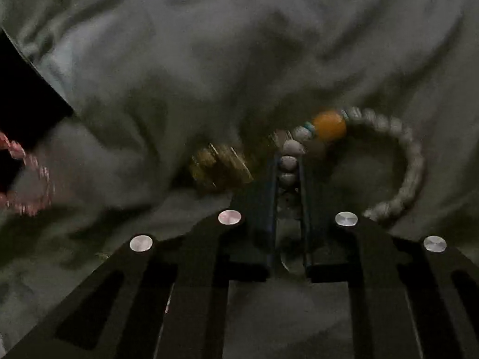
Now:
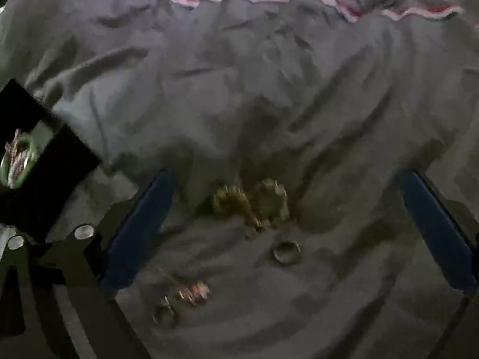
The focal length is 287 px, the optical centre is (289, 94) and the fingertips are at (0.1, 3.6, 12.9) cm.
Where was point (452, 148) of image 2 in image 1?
out of view
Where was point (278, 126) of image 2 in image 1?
[301, 57]
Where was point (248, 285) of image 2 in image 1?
[236, 303]
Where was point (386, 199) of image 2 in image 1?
[471, 174]
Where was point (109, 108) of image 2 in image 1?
[89, 48]
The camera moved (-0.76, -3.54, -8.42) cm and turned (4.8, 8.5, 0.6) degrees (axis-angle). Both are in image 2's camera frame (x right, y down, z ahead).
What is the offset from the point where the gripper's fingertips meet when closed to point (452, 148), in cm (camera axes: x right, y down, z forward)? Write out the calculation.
Match in image 1: out of view, so can't triangulate
Depth by eye ≈ 21.3 cm
Right of the camera ≈ 13.9 cm
Down from the camera ≈ 4.7 cm
From the fingertips = (right, down, depth) − fingertips = (13.9, 4.7, 21.3) − (0.1, 3.6, 12.9) = (13.8, 1.1, 8.4) cm
Would closing now pinch that exact spot? no
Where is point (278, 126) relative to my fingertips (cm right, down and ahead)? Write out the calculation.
Match in image 1: (301, 57)
Lens distortion: small
Corrected for the turn = (301, 57) rotated by (-4.8, -8.5, -0.6) degrees = (258, 81)
Disparity in y = 81 − 126 = -45 px
Pixels from centre = 81 − 94 = -13 px
Depth = (focal length × move down − pixels from centre × move ahead) / disparity = (287 × (-3.54) − (-13) × (-8.42)) / (-45) = (-1015.98 − 109.46) / (-45) = -1125.44 / (-45) = 25.0 cm
Right of the camera = (x − centre x) × depth / focal length = (278 − 289) × 25.0 / 287 = -1.0 cm
Down from the camera = (y − centre y) × depth / focal length = (126 − 94) × 25.0 / 287 = 2.8 cm
From the fingertips = (right, down, depth) − fingertips = (-1.0, 2.8, 25.0) − (0.1, 3.6, 12.9) = (-1.1, -0.8, 12.1) cm
Would closing now pinch that exact spot? no
